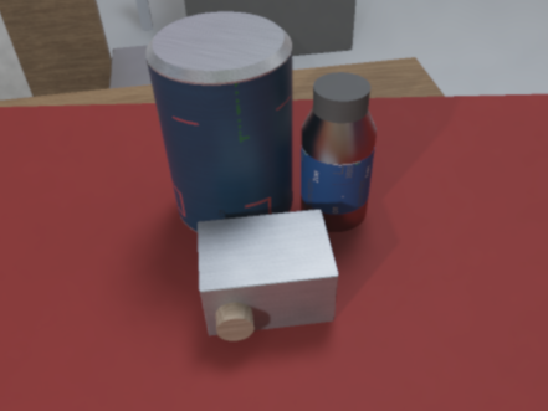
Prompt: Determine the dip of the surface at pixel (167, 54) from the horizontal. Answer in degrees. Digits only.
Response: 1

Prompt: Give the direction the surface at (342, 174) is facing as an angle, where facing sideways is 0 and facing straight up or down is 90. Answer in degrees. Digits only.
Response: 0

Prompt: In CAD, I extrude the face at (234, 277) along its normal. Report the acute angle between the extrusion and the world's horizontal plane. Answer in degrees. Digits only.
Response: 90

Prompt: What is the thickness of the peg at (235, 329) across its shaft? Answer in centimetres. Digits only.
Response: 1.8

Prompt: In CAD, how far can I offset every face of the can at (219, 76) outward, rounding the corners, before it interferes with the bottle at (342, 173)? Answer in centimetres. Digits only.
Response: 0.5

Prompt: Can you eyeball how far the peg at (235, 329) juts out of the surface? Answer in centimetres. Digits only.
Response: 1.0

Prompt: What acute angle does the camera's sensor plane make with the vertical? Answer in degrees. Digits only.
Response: 41

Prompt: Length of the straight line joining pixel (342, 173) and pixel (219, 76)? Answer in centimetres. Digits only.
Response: 8.8

